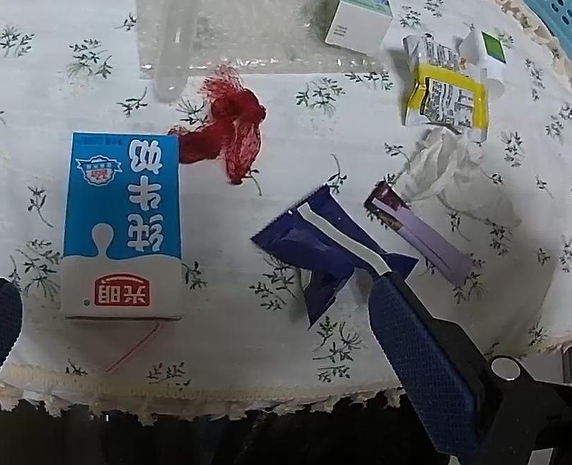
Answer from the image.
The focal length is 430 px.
So how far away from us is the blue milk carton at 123,227 in this picture? Use centimeters. 22.3 centimetres
Estimate the camera's range to the spot at 324,112. Use centimeters. 34.0 centimetres
The spot at 466,66 is further than the spot at 41,112 by how much? Use centimeters. 10.1 centimetres
How far from the blue milk carton at 123,227 is the spot at 60,254? Use centimeters. 6.0 centimetres
What is the direct line distance between the spot at 466,66 and the spot at 550,121? Use centimeters. 17.1 centimetres
distance camera the spot at 550,121
Use centimeters. 44.5 centimetres
From where the camera sits, does the spot at 497,185 lie nearer than the spot at 60,254? Reply YES or NO. NO
